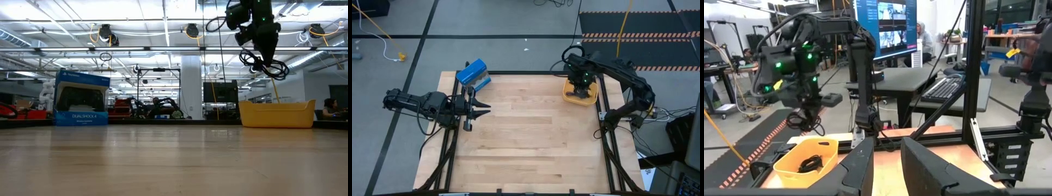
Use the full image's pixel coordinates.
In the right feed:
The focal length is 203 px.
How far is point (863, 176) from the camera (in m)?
0.068
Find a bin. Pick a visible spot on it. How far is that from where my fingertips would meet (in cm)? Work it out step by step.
Where the fingertips would meet: at (887, 149), depth ≈ 11.0 cm
Bin: at (795, 163), depth ≈ 68.0 cm
Ahead = object depth - fingertip depth = 68.0 - 11.0 = 57.0 cm
Right of the fingertips ≈ -25.6 cm
Down from the fingertips ≈ 14.9 cm
Straight-line distance = √(ahead² + right² + down²) = √(57.0² + (-25.6)² + 14.9²) = 64.2 cm
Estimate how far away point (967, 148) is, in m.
0.721
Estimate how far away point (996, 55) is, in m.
4.818
